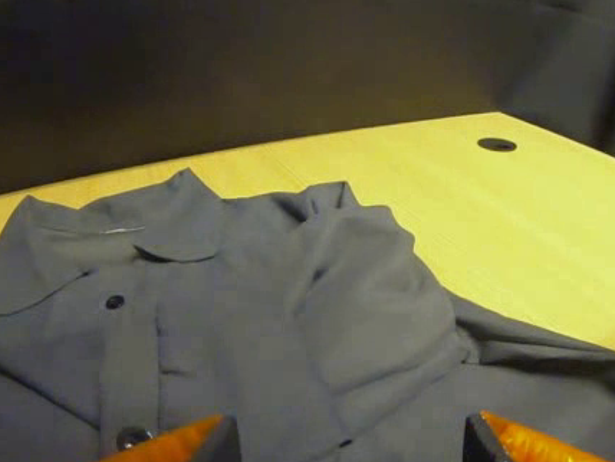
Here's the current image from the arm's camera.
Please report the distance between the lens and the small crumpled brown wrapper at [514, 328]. I can't answer that: there isn't a small crumpled brown wrapper in the photo.
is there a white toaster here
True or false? False.
Give me the range from the camera to the spot at pixel [493, 274]. The range from the camera to the spot at pixel [493, 274] is 12.3 inches.
Give the pixel coordinates of the grey button-up shirt. [237, 325]
Where in the image do you see a wooden table, and how far from the camera (in inches)? [611, 239], 13.2 inches
